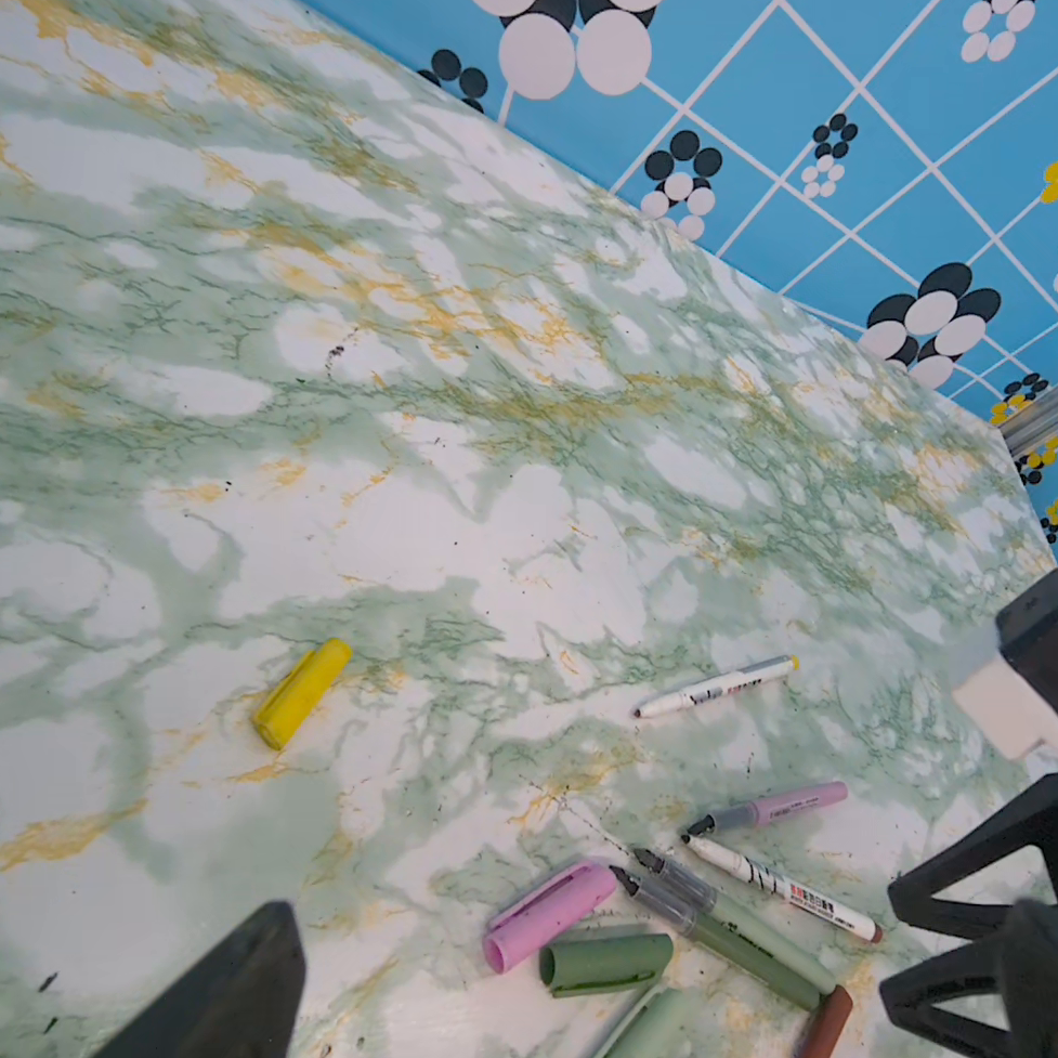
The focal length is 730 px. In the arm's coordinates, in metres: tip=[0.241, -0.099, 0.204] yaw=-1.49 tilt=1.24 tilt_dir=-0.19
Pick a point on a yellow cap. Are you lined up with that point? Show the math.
Yellow cap: at (301, 693)
Going straight down, the gripper lands at: (244, 1055)
Error right in the picture ≈ -0.015 m (measured in the arm's xy plane; from this camera angle, the point appears right of the landing spot)
Error up in the picture ≈ 0.098 m
Picture right, in the arm's axes = (cos(yaw), sin(yaw)) = (cos(-1.49), sin(-1.49)) = (0.081, -0.997)
Picture up, in the arm's axes = (-sin(yaw), cos(yaw)) = (0.997, 0.081)
Move = error right * picture right + error up * picture up = -0.015 * (0.081, -0.997) + 0.098 * (0.997, 0.081) = (0.096, 0.023) m
Goal = tip + move = (0.241, -0.099) + (0.096, 0.023) = (0.337, -0.076) m
Length of the move = sqrt(0.096^2 + 0.023^2) = 0.099 m
Lined up (within 0.02 m)? 0.099 >= 0.02, so no
